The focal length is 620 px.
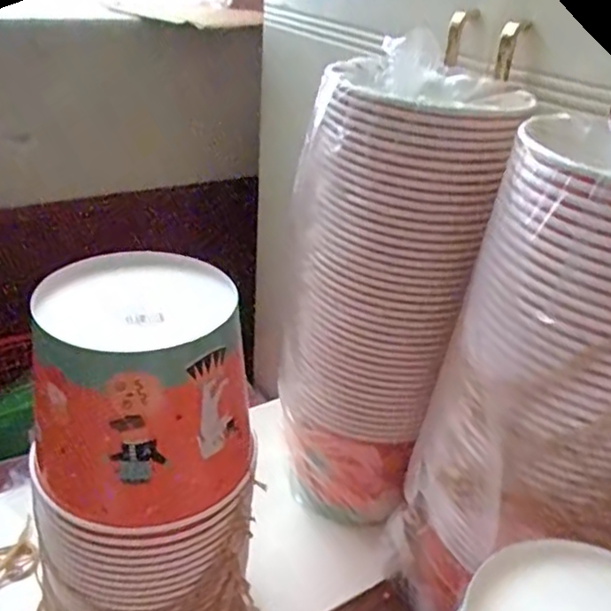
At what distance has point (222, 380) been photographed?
0.401 m

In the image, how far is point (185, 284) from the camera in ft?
1.507

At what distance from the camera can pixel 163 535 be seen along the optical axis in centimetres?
41.0

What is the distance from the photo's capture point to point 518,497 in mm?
395

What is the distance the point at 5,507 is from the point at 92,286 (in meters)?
0.303

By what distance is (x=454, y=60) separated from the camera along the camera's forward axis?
61.8 cm

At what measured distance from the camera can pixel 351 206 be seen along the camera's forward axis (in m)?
0.485

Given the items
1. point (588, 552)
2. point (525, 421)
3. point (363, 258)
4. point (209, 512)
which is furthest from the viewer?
point (363, 258)

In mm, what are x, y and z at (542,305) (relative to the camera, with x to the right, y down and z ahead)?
(130, 0, 339)

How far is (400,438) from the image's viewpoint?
56.8 centimetres

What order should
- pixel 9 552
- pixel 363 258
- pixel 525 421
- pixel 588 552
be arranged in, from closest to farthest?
pixel 588 552, pixel 525 421, pixel 363 258, pixel 9 552

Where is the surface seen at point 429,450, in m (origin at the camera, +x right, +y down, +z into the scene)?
(0.095, 0.110, 0.470)

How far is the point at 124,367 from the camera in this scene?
351 millimetres

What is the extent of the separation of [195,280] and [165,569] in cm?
20.5

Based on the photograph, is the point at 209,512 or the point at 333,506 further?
the point at 333,506

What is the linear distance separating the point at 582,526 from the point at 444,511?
0.108 meters

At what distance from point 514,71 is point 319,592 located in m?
0.512

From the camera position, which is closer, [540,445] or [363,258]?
[540,445]

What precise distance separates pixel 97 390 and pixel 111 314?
0.096 meters

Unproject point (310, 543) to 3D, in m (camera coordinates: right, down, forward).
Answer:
(0.005, 0.242, 0.628)

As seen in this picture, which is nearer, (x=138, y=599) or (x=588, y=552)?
(x=588, y=552)

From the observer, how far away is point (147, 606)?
0.442 m

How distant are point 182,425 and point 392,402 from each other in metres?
0.225
